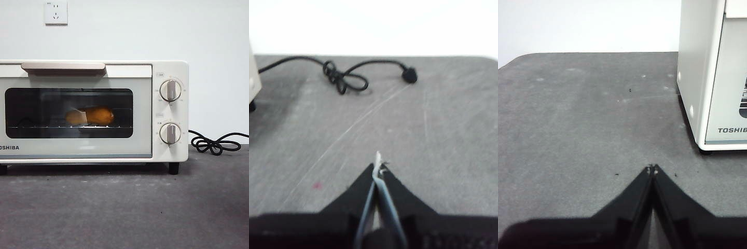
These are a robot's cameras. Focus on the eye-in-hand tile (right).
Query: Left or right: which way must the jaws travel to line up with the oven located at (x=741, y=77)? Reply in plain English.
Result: Should be right.
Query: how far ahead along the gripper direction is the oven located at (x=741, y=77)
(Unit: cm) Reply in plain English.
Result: 13.1 cm.
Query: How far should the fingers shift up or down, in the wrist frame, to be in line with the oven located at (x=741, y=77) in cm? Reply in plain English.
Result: Target offset 3.2 cm up.
